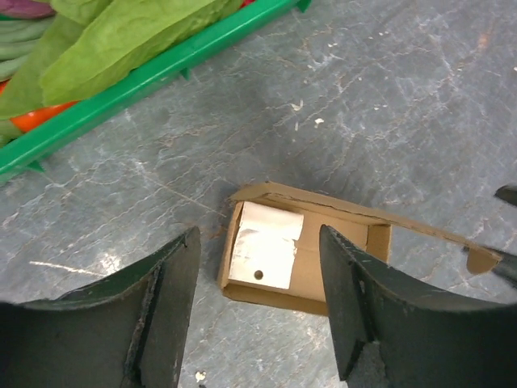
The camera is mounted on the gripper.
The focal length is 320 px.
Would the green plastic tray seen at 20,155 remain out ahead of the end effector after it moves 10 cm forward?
No
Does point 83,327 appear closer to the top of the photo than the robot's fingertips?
No
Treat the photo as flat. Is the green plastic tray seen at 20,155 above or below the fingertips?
Above
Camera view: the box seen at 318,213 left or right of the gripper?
Right
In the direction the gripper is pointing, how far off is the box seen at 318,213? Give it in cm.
Approx. 9.0 cm
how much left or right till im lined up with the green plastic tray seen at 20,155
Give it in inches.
Left by 5.2 in
